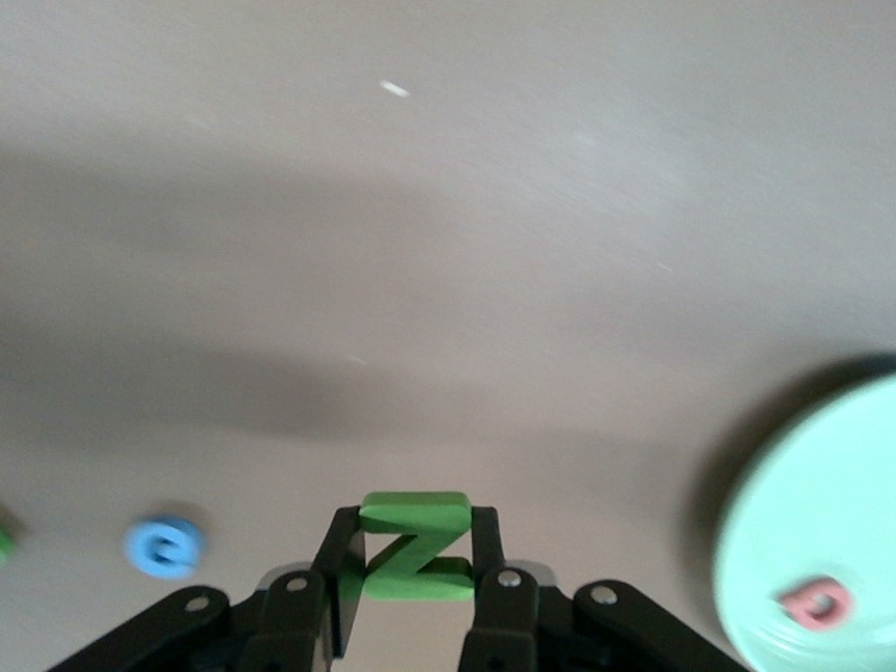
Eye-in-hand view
Q: How far is the pale green plate from me, looking through this camera? Round it.
A: About 11 inches
Q: How far would I have to move to get from the pink-red letter at pixel (x=816, y=601) to the pale green plate at pixel (x=842, y=490) in a straight line? Round it.
A: About 3 inches
